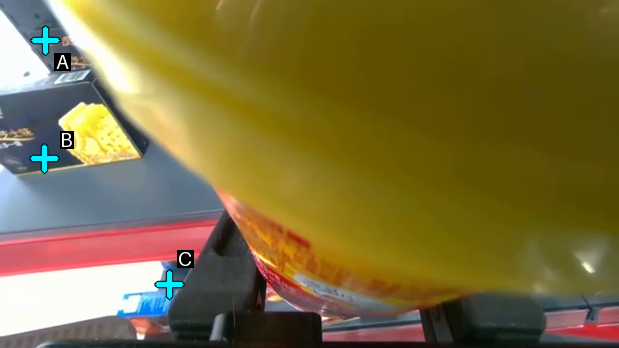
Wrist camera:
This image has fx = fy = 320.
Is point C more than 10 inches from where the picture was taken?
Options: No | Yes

Yes

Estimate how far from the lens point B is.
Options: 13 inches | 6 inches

13 inches

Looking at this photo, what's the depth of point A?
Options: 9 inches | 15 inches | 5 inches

15 inches

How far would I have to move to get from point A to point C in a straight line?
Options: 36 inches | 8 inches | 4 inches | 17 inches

17 inches

